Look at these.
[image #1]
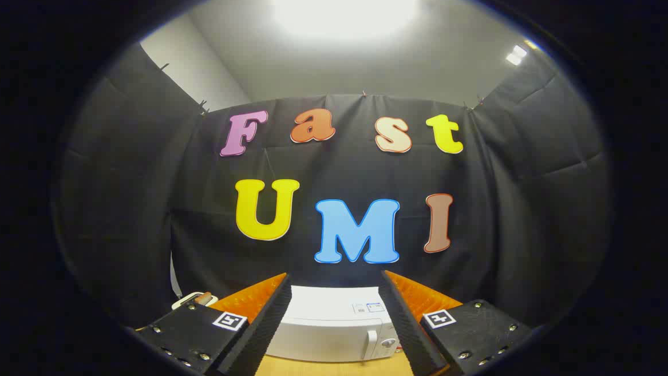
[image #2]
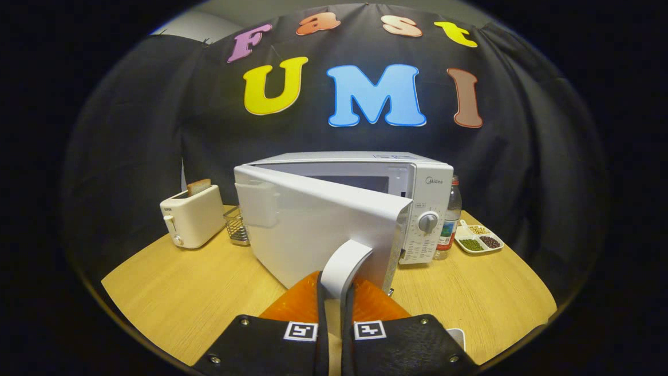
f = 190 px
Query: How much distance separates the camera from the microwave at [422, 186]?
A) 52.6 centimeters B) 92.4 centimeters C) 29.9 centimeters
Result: C
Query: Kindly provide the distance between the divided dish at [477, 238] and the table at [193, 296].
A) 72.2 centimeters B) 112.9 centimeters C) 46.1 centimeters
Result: A
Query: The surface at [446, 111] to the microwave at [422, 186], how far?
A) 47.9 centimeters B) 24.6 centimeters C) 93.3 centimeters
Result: A
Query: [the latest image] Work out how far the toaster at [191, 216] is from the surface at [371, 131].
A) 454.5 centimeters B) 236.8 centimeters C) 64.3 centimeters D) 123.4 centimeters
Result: C
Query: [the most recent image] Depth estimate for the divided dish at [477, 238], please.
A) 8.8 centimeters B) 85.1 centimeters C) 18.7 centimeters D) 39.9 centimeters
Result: D
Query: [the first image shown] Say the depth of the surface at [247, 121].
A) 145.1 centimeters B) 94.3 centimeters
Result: B
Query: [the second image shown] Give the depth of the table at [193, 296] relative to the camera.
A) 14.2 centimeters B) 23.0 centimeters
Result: B
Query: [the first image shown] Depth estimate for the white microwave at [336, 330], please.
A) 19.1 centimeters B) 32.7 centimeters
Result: B
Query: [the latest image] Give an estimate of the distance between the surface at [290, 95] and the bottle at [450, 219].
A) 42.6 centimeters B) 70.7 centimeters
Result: B
